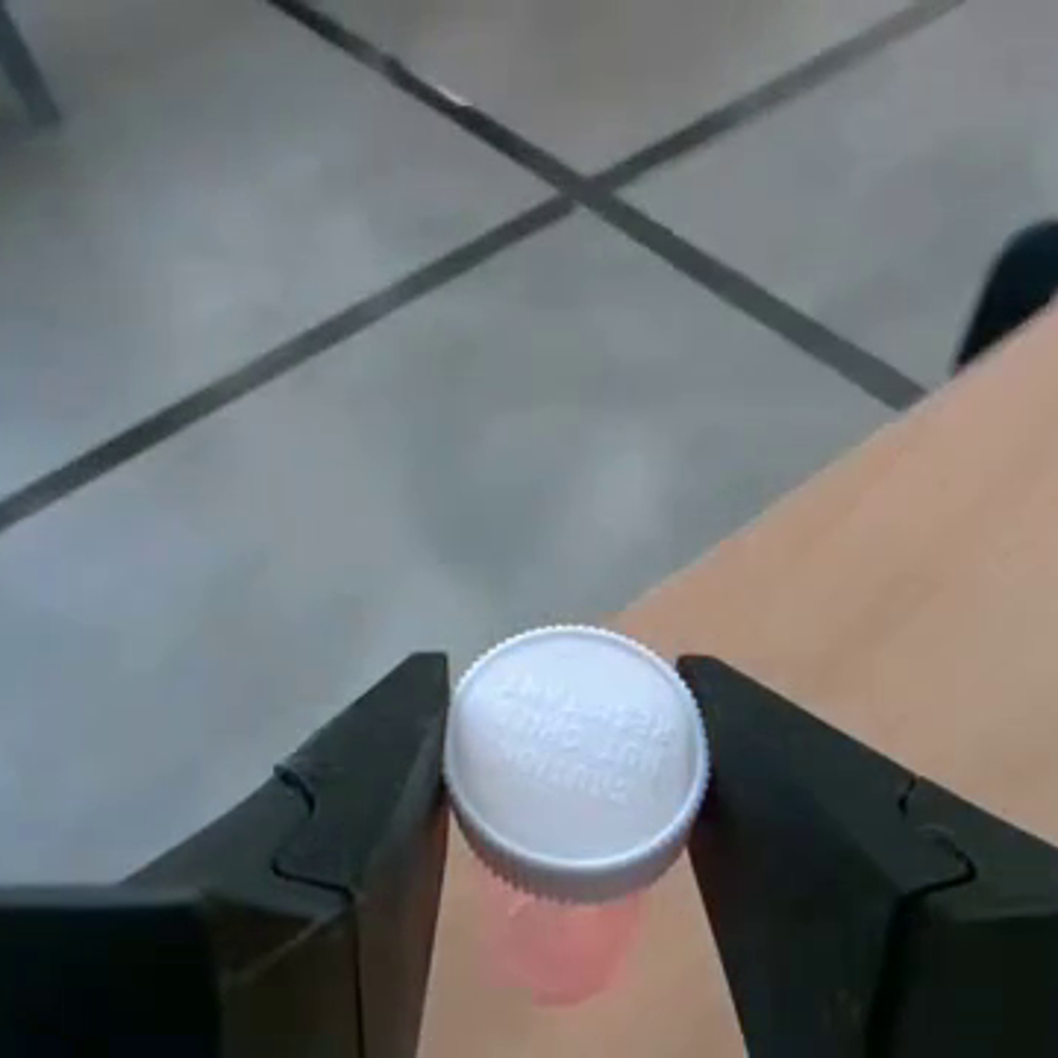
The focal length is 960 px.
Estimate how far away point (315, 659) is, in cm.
134.8
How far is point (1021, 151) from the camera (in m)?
1.825
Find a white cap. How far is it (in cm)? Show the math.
Location: (574, 724)
Edges: (576, 627), (576, 900)
Size in pixels = 900 - 627 = 273 px
Physical size: about 2.7 cm
Depth = focal length * physical size / size in pixels = 960 * 2.7 / 273 = 9.5 cm
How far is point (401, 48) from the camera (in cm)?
236.6
